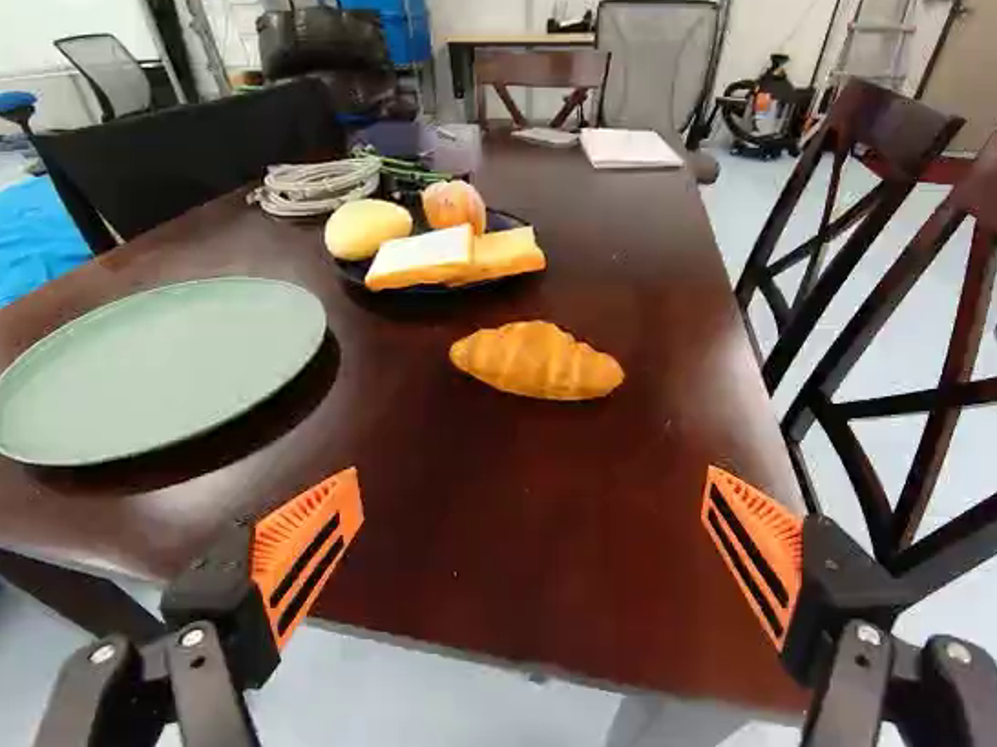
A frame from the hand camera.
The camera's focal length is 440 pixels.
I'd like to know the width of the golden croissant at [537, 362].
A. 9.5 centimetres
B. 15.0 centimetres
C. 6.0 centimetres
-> C.
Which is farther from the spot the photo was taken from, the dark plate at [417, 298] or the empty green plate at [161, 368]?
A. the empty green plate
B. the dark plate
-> B.
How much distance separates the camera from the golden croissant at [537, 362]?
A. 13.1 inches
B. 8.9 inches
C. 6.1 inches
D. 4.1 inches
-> A.
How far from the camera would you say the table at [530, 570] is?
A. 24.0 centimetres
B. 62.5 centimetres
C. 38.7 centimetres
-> A.
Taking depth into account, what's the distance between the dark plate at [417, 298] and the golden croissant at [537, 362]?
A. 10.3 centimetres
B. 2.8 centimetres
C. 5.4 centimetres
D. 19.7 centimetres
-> D.
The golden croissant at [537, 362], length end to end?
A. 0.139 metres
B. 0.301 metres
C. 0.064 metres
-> A.
